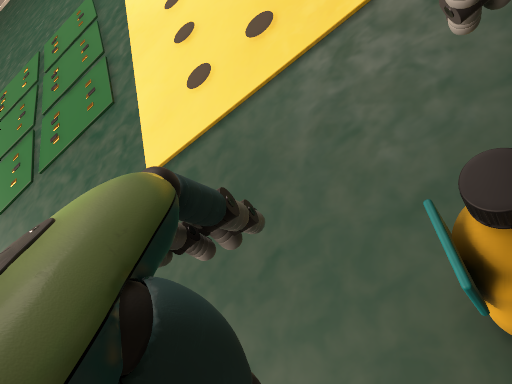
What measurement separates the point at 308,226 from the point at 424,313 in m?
0.157

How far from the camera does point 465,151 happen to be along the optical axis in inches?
15.61

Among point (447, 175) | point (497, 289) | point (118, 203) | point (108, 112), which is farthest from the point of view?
point (108, 112)

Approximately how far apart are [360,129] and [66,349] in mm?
453

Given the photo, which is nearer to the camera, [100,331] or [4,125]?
[100,331]

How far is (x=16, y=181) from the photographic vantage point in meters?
1.046

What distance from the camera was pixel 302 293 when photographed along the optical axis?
1.406 ft

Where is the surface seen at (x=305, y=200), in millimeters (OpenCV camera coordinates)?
(60, 10, 483)

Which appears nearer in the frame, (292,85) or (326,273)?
(326,273)

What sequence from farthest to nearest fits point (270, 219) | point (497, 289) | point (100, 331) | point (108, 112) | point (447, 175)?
point (108, 112) > point (270, 219) > point (447, 175) > point (497, 289) > point (100, 331)

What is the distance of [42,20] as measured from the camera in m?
1.804

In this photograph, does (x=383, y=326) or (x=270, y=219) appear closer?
(x=383, y=326)

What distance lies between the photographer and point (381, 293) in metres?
0.380

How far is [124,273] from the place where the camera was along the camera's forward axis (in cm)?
9.5

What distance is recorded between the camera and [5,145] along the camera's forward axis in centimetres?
124.6

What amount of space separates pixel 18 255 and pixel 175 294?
0.120 feet

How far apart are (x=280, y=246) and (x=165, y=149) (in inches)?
12.85

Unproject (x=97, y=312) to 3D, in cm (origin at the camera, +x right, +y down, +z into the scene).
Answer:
(-3.3, 2.5, 8.3)

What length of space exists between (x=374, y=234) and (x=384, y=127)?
13.3 centimetres

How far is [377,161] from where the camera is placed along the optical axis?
1.476 feet

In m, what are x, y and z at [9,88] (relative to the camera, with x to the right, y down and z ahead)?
(-0.954, -0.401, 1.548)

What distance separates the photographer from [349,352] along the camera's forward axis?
0.373 m

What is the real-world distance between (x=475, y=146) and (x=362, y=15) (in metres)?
0.285
